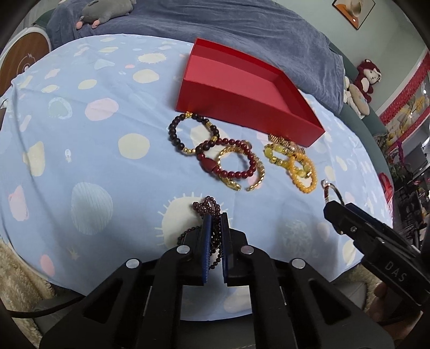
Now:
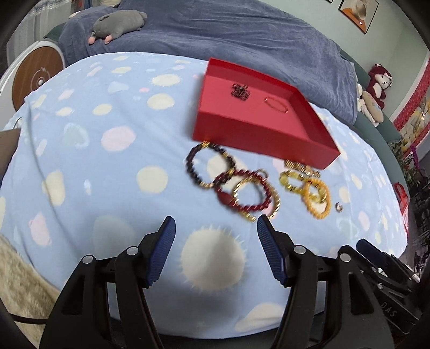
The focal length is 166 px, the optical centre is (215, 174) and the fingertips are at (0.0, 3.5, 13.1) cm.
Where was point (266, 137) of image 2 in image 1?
[250, 108]
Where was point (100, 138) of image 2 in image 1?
[84, 109]
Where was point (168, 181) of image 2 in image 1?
[149, 147]
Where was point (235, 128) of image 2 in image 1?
[220, 97]
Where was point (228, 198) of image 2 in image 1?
[211, 164]
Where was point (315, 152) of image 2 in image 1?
[299, 128]
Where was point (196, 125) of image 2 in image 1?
[180, 94]
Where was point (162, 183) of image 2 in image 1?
[143, 149]
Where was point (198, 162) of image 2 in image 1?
[181, 130]
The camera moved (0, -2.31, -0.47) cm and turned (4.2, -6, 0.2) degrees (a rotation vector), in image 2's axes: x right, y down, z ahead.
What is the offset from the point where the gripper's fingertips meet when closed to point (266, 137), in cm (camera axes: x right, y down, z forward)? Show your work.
In image 1: (250, 108)
Lens distortion: too large to triangulate
Depth by eye ≈ 20.4 cm
Right of the camera ≈ 6.6 cm
Down from the camera ≈ -4.8 cm
From the fingertips = (right, down, depth) - fingertips = (6.6, -4.8, 20.4) - (0.0, 3.5, 13.1) = (6.6, -8.3, 7.3) cm
Would closing now pinch that exact spot? no
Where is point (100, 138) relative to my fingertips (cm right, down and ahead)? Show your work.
In image 1: (84, 109)
Lens distortion: too large to triangulate
Depth by eye ≈ 17.8 cm
Right of the camera ≈ -15.2 cm
Down from the camera ≈ -4.8 cm
From the fingertips = (right, down, depth) - fingertips = (-15.2, -4.8, 17.8) - (0.0, 3.5, 13.1) = (-15.2, -8.3, 4.7) cm
Would closing now pinch that exact spot? no
